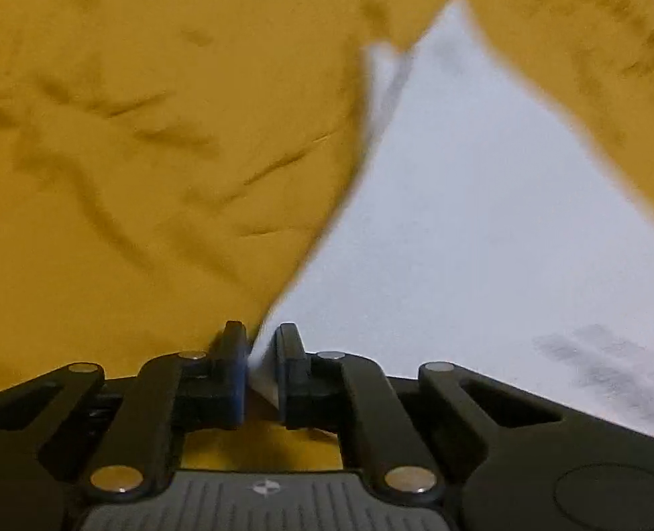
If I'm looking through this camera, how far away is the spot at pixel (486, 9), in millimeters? 492
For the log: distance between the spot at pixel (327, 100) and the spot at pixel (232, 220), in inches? 3.9
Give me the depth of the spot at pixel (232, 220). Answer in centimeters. 19.4
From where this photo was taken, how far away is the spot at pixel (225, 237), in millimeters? 190
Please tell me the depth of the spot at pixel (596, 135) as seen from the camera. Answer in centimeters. 47.7
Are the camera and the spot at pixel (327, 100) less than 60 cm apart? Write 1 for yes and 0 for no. 1
